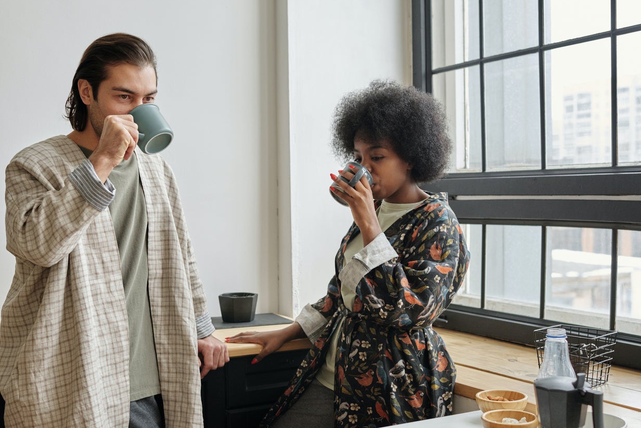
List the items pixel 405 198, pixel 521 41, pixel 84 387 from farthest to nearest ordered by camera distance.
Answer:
1. pixel 521 41
2. pixel 405 198
3. pixel 84 387

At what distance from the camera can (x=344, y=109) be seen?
7.48 ft

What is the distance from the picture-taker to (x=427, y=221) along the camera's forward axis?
1929mm

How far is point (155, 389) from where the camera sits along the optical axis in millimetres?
1773

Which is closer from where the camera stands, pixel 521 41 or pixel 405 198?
pixel 405 198

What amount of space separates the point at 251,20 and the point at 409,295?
154 centimetres

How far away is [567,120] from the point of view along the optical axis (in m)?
2.36

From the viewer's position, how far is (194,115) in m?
2.64

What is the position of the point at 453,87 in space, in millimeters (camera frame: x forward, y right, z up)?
(2906, 583, 551)

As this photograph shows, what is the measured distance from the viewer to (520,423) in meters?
1.48

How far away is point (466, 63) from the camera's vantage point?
2.79 meters

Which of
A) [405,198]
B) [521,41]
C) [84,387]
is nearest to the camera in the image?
[84,387]

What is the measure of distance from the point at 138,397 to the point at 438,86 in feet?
6.32

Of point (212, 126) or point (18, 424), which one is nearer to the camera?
point (18, 424)

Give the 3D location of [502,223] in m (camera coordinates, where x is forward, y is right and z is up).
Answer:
(2.59, 0.71, -0.04)

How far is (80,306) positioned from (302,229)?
1.31 meters

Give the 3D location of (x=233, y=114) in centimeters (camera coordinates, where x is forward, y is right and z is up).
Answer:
(273, -36, 40)

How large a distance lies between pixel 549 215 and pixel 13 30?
1979 millimetres

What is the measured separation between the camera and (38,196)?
1621 millimetres

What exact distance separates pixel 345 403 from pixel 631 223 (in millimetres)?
1065

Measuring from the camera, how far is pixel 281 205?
110 inches

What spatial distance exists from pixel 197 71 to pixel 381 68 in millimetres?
852

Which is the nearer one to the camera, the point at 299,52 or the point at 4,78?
the point at 4,78
